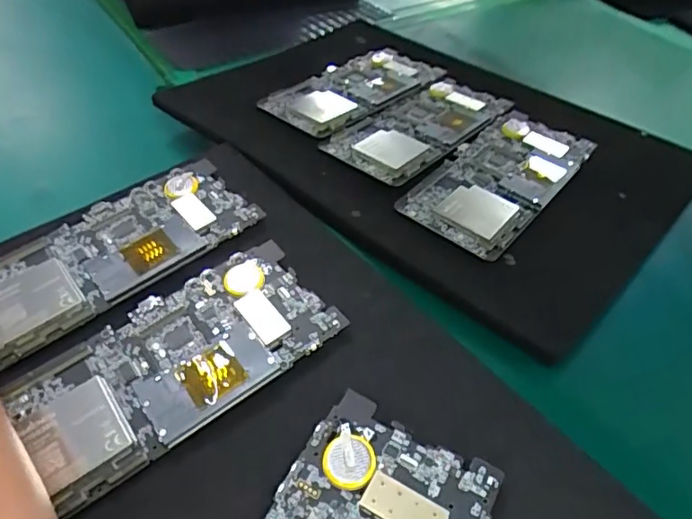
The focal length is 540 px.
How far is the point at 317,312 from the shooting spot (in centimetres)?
26.0

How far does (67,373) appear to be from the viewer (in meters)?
0.243

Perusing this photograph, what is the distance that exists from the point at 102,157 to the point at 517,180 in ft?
1.580

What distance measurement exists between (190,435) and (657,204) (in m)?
0.320

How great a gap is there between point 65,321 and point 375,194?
0.191 m

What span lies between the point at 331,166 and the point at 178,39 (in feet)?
0.795

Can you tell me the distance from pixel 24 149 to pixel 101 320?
0.564 meters

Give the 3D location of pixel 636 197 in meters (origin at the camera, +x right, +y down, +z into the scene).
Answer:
(0.189, -0.041, 0.359)

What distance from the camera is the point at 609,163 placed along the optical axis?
37.4 centimetres

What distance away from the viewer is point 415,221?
1.085ft

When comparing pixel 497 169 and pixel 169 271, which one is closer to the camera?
pixel 169 271

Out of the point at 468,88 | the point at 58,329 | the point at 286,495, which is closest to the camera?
the point at 286,495

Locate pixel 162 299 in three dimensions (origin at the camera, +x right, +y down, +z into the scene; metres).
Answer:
(-0.091, 0.020, 0.267)

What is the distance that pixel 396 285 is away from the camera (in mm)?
307

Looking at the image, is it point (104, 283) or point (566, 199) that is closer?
point (104, 283)

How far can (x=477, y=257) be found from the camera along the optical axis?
0.313 m

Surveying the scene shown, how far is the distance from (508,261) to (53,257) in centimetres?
25.4

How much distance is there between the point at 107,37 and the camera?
55.3 cm

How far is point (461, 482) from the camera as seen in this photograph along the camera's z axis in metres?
0.206

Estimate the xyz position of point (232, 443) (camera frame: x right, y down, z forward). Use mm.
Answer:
(-48, 78, 228)

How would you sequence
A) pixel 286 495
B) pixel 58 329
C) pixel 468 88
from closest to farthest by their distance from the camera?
pixel 286 495 < pixel 58 329 < pixel 468 88

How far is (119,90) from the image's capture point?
0.561m

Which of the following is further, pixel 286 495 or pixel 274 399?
pixel 274 399
